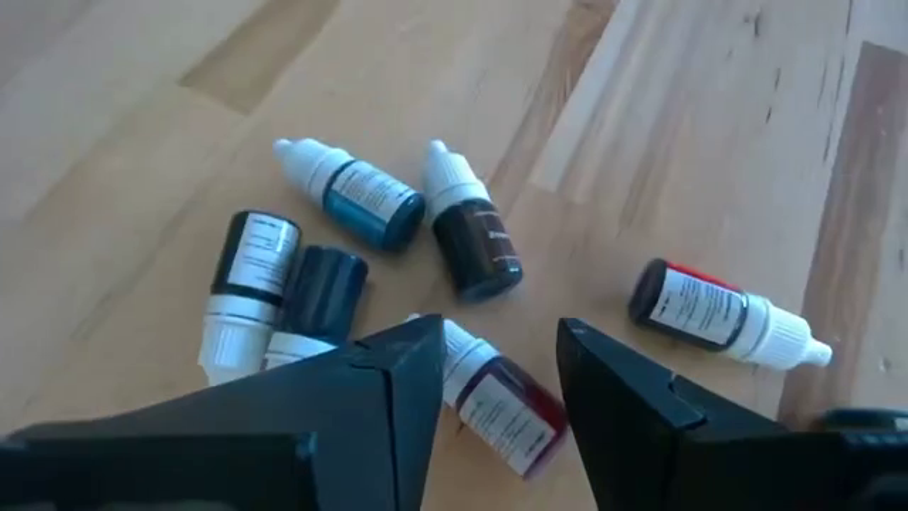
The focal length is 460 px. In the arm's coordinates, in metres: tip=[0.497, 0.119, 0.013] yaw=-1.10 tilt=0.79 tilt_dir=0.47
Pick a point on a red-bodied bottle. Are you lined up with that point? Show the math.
Red-bodied bottle: at (488, 398)
Spot straight below the gripper: (503, 344)
Gap right in the image ≈ -0.004 m
Gap up in the image ≈ -0.015 m
Image right, in the arm's axes = (cos(yaw), sin(yaw)) = (cos(-1.10), sin(-1.10)) = (0.454, -0.891)
Image up, in the arm's axes = (-sin(yaw), cos(yaw)) = (0.891, 0.454)
Move = gap right × image right + gap up × image up = -0.004 × (0.454, -0.891) + (-0.015) × (0.891, 0.454) = (-0.015, -0.003) m
Target = tip + move = (0.497, 0.119) + (-0.015, -0.003) = (0.482, 0.116) m
Distance to move = √((-0.015)² + (-0.003)²) = 0.015 m
Lined up (within 0.02 m)? 0.015 < 0.02, so yes
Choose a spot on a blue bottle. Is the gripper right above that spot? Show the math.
Blue bottle: at (355, 192)
Spot straight below the gripper: (503, 344)
Gap right in the image ≈ -0.040 m
Gap up in the image ≈ 0.040 m
Image right, in the arm's axes = (cos(yaw), sin(yaw)) = (cos(-1.10), sin(-1.10)) = (0.454, -0.891)
Image up, in the arm's axes = (-sin(yaw), cos(yaw)) = (0.891, 0.454)
Move = gap right × image right + gap up × image up = -0.040 × (0.454, -0.891) + 0.040 × (0.891, 0.454) = (0.017, 0.054) m
Target = tip + move = (0.497, 0.119) + (0.017, 0.054) = (0.514, 0.173) m
Distance to move = √(0.017² + 0.054²) = 0.057 m
Lined up (within 0.02 m)? 0.057 ≥ 0.02, so no
